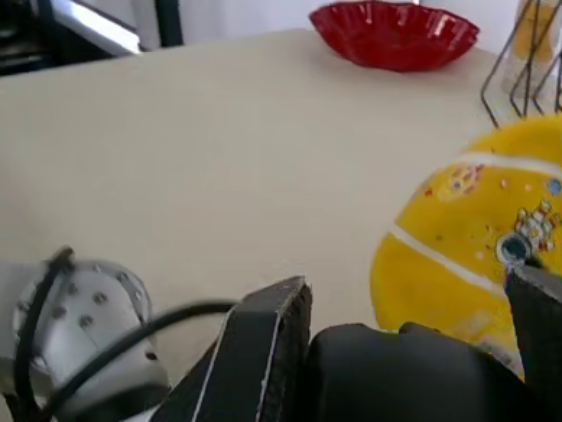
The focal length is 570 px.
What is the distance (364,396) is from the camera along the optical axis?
74 millimetres

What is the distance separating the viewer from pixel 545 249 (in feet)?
0.83

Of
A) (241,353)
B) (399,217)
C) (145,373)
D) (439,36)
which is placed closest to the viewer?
(241,353)

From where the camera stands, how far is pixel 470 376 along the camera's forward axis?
78 mm

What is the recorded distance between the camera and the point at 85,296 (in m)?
0.27

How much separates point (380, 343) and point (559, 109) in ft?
2.13

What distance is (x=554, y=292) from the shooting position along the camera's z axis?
0.08 meters

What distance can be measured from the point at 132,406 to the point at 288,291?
6.81 inches

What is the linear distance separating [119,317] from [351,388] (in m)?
0.21

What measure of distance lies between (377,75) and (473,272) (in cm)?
51.8

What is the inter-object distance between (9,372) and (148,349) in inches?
2.27

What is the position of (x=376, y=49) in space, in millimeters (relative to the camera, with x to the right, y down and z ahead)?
(126, -209, 747)

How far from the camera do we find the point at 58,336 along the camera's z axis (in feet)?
0.83

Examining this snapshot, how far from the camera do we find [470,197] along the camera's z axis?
28.3 cm

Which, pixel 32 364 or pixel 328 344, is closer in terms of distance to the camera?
pixel 328 344

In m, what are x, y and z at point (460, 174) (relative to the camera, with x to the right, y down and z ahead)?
(0.093, -0.019, 0.288)

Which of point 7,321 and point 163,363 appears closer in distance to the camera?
point 7,321

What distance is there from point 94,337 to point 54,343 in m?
0.02

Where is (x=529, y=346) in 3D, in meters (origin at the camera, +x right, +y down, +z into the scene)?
(0.040, 0.022, 0.085)

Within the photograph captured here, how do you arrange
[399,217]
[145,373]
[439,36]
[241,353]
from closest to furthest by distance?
[241,353]
[145,373]
[399,217]
[439,36]

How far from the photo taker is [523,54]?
67.6 centimetres

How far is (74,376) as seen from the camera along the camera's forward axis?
235 mm

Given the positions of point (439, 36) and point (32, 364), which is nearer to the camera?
point (32, 364)
